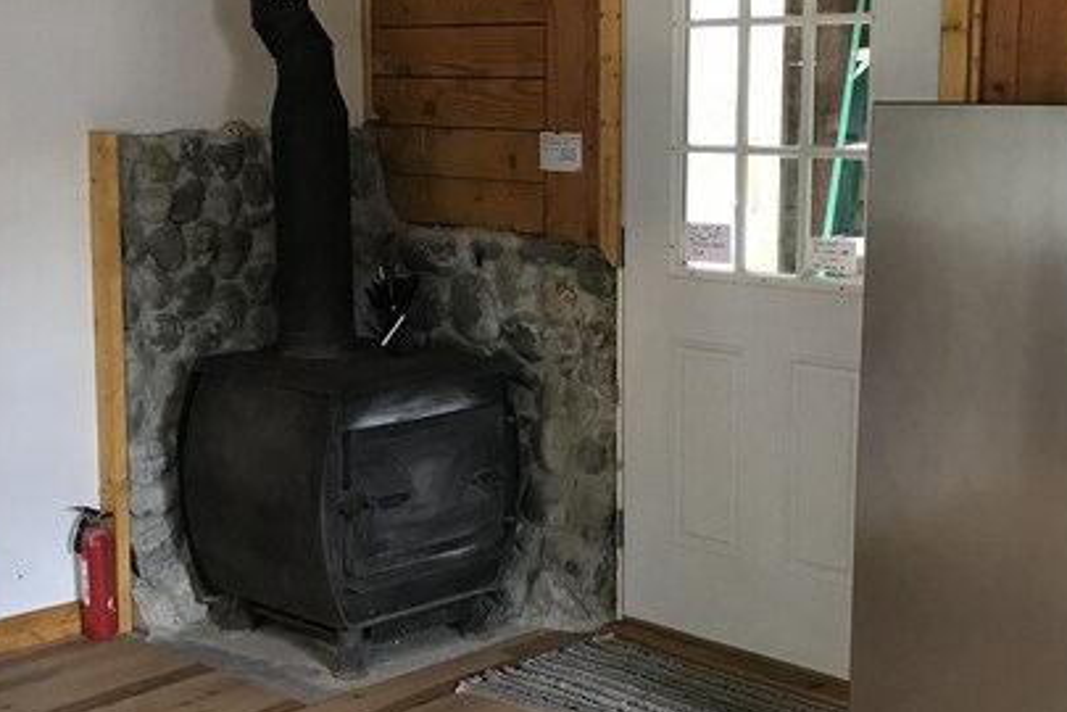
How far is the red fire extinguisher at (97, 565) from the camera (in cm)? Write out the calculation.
Opposite edges: (91, 507), (96, 640)
Physical span ≈ 34.3 cm
Span in pixels = √((96 - 91)² + (640 - 507)²) = 133 px
Focal length ≈ 1760 px
Distance = focal length × physical span / span in pixels = 1760 × 34.3 / 133 = 453.9 cm
